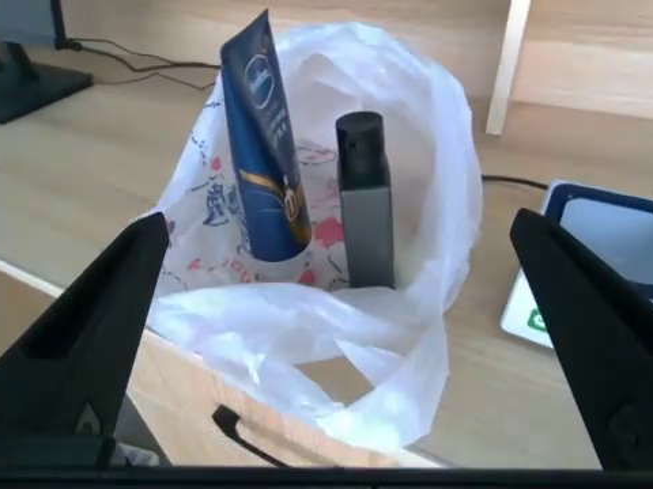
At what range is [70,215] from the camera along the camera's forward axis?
1.412 feet

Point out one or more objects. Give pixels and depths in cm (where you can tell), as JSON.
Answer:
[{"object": "bag", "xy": [422, 338], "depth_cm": 21.5}, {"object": "scanner", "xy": [618, 251]}, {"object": "glossy tube", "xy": [264, 150], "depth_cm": 25.8}]

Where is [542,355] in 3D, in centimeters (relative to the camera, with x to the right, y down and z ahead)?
(13.2, 6.8, 27.8)

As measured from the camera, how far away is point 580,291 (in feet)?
0.32

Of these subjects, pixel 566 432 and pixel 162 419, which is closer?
pixel 566 432

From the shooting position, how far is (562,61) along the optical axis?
49.3 centimetres

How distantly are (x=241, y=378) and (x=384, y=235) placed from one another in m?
0.11

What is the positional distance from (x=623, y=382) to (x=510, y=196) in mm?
346

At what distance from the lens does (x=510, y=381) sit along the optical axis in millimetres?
266

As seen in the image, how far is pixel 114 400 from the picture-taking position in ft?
0.28

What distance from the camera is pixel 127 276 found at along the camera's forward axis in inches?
3.66

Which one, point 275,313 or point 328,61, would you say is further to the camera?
point 328,61

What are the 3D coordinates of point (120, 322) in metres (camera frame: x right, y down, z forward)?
(-0.042, 0.016, 0.089)

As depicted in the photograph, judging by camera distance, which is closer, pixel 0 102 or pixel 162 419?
pixel 162 419

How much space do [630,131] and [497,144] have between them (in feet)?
0.44

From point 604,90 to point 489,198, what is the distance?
22.1 cm

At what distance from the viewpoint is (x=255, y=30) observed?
25.2 centimetres

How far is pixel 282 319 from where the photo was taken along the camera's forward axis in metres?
0.22
